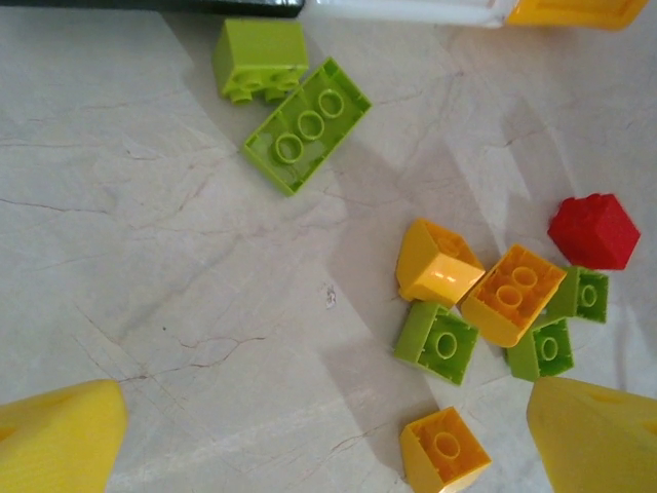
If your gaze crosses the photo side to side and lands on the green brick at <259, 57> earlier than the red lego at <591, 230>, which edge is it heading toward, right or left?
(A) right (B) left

A

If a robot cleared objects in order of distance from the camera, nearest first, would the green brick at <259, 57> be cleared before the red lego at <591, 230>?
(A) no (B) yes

B

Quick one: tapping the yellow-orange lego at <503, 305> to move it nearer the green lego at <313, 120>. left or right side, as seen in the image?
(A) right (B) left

A

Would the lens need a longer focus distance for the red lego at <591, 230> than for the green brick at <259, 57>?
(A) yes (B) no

A

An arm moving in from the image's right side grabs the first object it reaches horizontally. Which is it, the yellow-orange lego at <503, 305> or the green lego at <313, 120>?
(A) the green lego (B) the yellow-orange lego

B

